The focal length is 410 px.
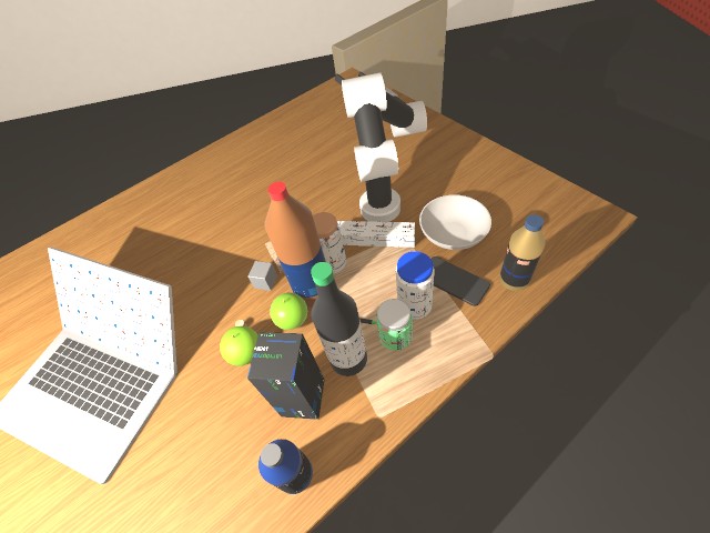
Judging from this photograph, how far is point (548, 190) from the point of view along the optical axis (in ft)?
3.34

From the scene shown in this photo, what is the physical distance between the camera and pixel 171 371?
82.5 cm

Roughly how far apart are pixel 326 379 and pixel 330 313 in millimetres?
225

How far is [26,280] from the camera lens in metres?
1.04

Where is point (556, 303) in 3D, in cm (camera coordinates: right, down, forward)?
(82.3, 15.2, 166.9)

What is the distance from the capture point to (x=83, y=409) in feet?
2.63

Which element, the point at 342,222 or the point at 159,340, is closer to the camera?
the point at 159,340

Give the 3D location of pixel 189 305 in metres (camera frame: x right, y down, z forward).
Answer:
(-0.380, 0.090, 0.936)

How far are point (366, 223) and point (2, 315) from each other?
2.956ft

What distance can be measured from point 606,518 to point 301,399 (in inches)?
45.58

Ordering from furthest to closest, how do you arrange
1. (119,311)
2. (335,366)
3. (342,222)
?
1. (342,222)
2. (119,311)
3. (335,366)

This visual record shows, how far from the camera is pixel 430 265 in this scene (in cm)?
74.4

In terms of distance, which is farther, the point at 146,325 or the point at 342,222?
the point at 342,222

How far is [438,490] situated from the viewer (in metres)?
1.33

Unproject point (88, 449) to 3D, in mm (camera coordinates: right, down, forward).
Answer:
(-494, 338, 756)

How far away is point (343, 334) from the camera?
0.66 meters

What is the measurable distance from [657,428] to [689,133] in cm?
165.8

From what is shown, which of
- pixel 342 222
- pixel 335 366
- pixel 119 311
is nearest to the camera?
pixel 335 366

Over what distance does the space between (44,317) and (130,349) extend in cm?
29.1

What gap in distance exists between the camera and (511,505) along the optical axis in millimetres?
1279

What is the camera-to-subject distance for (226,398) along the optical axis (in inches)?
31.33

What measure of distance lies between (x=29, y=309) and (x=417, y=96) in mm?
1767
